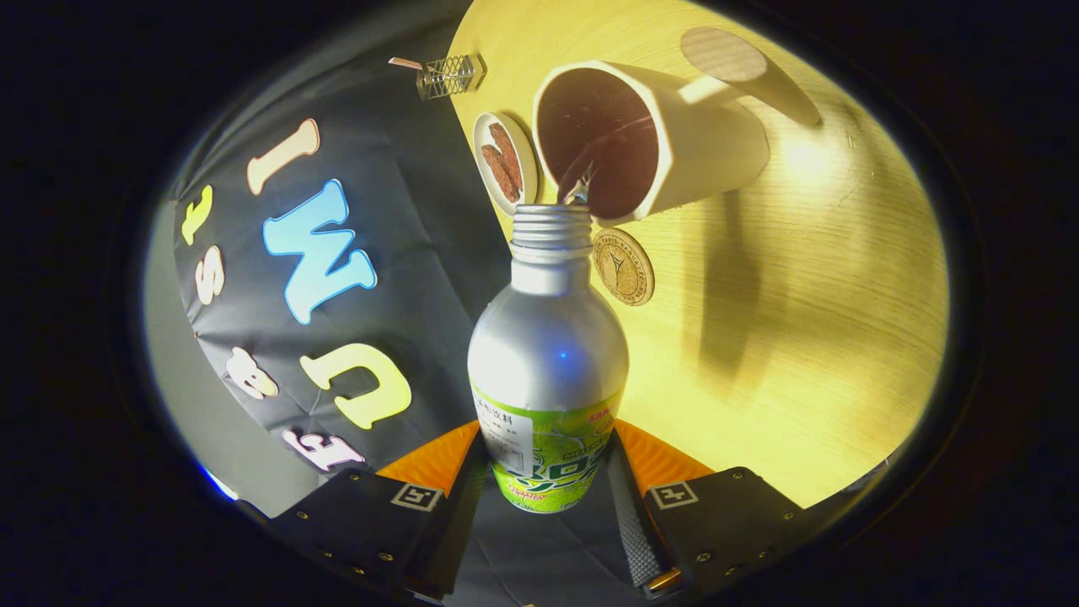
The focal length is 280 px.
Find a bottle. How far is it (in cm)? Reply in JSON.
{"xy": [549, 352], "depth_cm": 8.4}
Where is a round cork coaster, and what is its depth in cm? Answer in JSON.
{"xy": [624, 266], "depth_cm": 30.9}
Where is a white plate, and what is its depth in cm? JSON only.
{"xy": [481, 129], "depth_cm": 34.4}
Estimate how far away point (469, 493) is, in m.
0.088
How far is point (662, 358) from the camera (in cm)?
34.6
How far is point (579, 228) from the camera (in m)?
0.085
